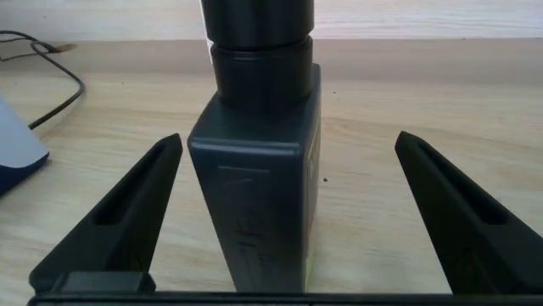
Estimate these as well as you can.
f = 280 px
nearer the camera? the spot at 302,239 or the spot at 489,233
The spot at 489,233
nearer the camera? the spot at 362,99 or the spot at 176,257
The spot at 176,257
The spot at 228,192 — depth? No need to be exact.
83 mm
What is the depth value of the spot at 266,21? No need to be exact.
68 mm
